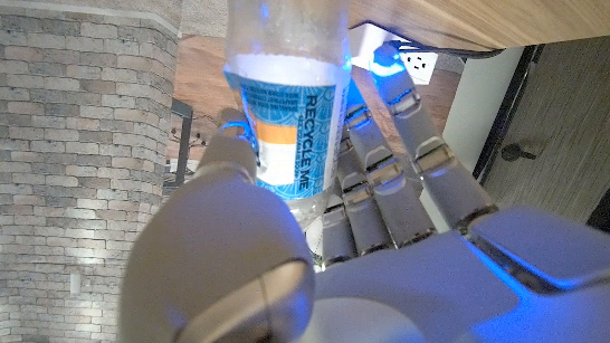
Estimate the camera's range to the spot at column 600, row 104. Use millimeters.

1009

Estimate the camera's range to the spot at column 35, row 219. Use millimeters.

425

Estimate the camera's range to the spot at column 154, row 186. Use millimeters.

469

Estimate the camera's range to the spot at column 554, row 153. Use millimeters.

1119

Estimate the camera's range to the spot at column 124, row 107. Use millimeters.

422

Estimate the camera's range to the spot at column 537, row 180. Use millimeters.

1168

